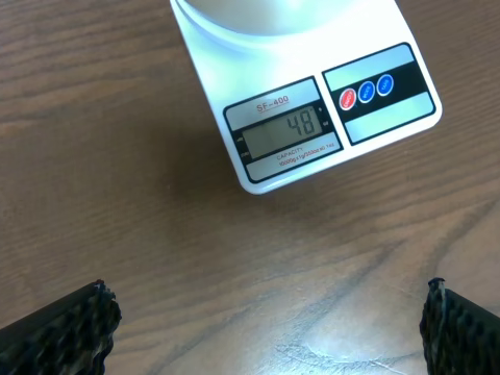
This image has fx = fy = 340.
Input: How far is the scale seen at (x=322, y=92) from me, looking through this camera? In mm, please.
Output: approx. 232 millimeters
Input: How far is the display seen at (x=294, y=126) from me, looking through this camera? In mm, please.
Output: approx. 228 millimeters
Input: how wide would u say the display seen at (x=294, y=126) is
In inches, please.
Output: approx. 0.8 inches
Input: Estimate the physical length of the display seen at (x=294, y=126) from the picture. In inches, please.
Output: approx. 2.0 inches
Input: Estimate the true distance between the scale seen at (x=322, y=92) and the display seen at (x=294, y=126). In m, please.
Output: approx. 0.032 meters
